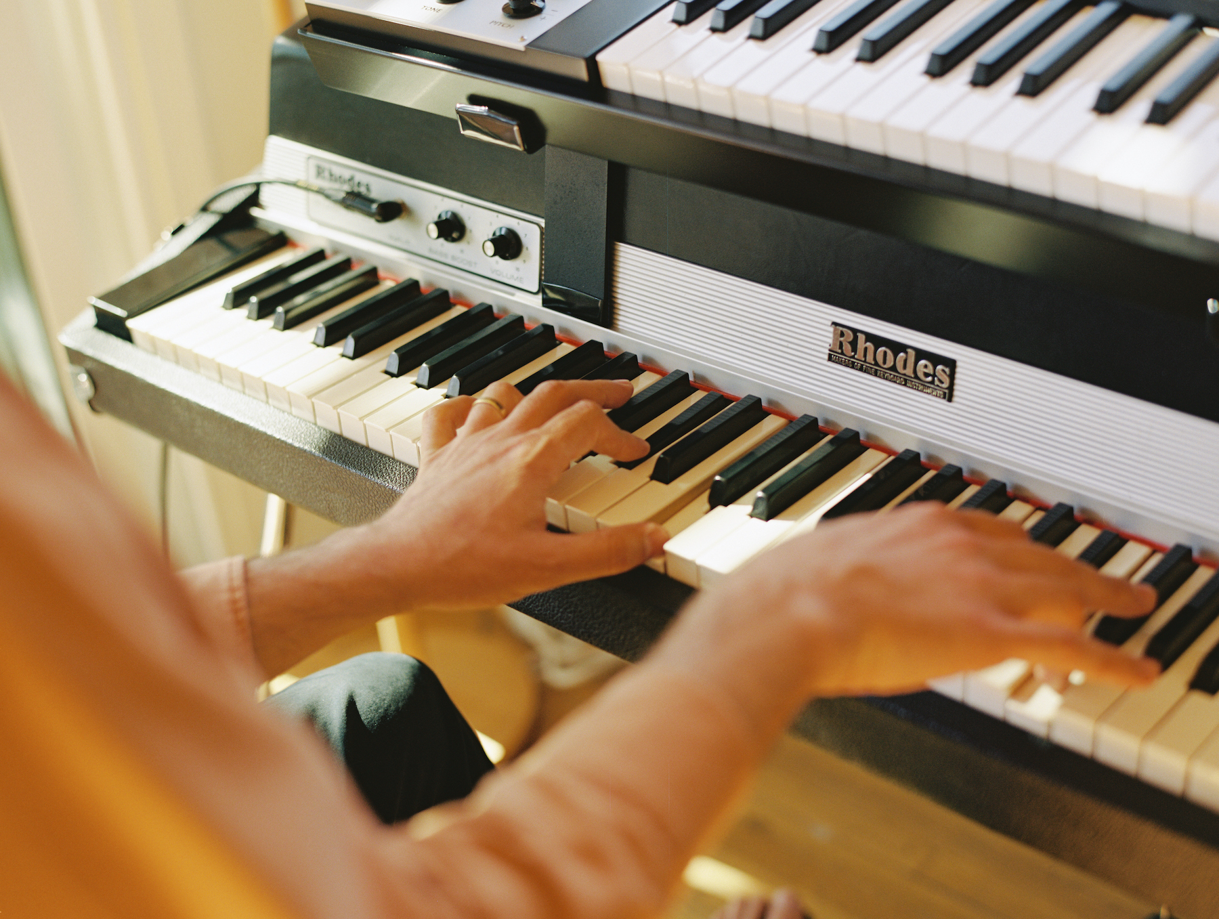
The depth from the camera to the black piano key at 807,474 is 93 cm.
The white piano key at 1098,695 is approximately 2 cm in width.
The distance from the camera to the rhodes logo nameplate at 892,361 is 94 cm.
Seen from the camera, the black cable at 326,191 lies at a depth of 118 cm.
